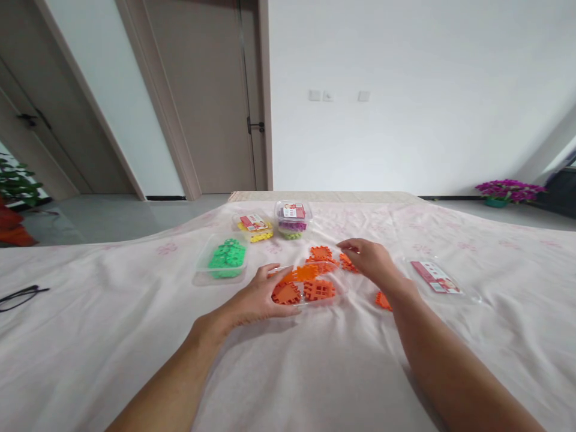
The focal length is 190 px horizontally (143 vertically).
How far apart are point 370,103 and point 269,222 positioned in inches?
67.07

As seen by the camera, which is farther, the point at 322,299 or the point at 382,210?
the point at 382,210

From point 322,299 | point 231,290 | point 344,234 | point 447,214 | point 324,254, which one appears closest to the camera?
point 322,299

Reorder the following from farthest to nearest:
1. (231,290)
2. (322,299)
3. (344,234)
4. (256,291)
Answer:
(344,234)
(231,290)
(322,299)
(256,291)

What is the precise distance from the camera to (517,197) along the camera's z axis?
190.7 centimetres

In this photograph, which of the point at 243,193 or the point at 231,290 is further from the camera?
the point at 243,193

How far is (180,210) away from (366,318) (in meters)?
2.099

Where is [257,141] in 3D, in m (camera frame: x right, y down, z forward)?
(-0.299, -0.989, 1.864)

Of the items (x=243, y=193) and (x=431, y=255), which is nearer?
(x=431, y=255)

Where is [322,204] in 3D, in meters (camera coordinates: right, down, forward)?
(0.156, -0.067, 0.838)

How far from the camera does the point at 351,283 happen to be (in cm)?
42.2

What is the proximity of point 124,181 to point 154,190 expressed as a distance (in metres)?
0.361

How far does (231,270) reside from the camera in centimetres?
43.5

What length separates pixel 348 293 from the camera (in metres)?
0.392

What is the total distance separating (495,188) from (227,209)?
2783 millimetres

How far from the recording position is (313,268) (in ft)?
1.381

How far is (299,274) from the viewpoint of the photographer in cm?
41.8

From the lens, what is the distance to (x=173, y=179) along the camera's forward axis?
191.9 cm

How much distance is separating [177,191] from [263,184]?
0.912m

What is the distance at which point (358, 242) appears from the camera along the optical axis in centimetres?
36.4

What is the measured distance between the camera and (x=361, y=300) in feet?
1.237

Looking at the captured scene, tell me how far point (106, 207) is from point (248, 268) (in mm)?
2405

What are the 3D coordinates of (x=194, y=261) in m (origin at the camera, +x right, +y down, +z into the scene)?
(-0.236, 0.153, 0.486)
